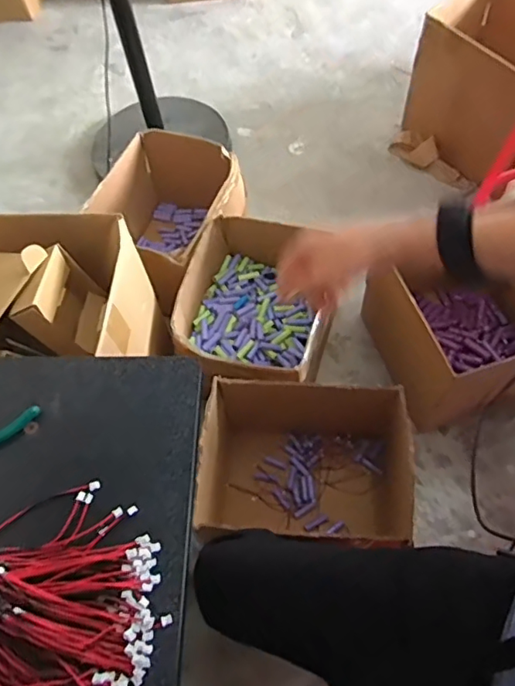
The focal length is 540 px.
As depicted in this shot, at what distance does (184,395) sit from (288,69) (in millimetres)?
1889

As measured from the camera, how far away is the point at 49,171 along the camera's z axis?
179.2cm

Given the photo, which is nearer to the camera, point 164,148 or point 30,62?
point 164,148

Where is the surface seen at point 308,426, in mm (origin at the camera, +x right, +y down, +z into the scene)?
(114, 189, 1227)

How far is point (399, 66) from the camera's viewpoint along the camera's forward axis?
1.92 meters

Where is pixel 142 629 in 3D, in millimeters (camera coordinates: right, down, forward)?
(-80, 200, 379)

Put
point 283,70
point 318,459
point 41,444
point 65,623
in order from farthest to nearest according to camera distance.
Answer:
point 283,70, point 318,459, point 41,444, point 65,623

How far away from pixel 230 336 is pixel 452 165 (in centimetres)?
94.5

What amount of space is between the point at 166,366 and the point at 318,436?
0.80 m

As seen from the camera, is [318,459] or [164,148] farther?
[164,148]

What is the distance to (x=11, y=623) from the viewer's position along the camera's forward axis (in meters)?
0.38

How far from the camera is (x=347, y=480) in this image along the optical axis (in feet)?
3.95

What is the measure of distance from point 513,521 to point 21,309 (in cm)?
106.1

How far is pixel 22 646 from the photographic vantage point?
1.232 ft

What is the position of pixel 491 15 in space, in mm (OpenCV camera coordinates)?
(697, -976, 1622)

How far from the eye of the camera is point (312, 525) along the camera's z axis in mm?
1165

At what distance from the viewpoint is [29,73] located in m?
2.10

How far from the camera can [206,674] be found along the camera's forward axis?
1009mm

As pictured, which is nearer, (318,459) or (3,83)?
(318,459)

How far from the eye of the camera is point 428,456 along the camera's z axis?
1.27 metres

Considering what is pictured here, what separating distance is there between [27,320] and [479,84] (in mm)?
1312

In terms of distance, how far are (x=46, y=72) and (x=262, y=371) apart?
5.647ft

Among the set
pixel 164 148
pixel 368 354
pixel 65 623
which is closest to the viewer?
pixel 65 623
